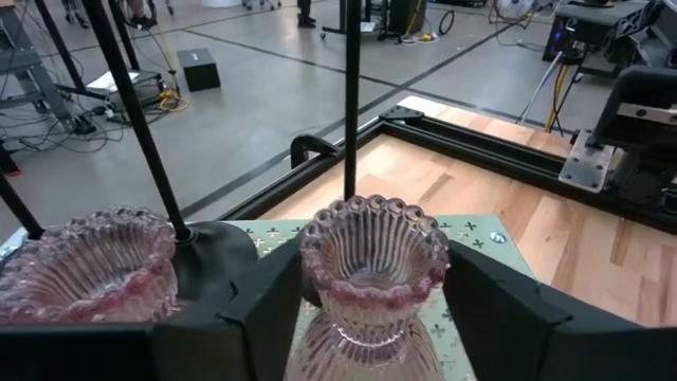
Query: What is the projected distance from the fingertips to the black candle stick holder at pixel (217, 253) along the approach direction? No need to be exact.
Result: About 6 centimetres.
Query: The pink ribbed holder at pixel (90, 274) closer than 10 centimetres to the fingertips?
Result: Yes.
Query: For alignment with the black candle stick holder at pixel (217, 253), how much vertical motion in the tool frame does the gripper need? No need to be exact.
Result: 3 centimetres down.
Query: quick check: the black candle stick holder at pixel (217, 253) left or right of the tool tip
Result: Left.
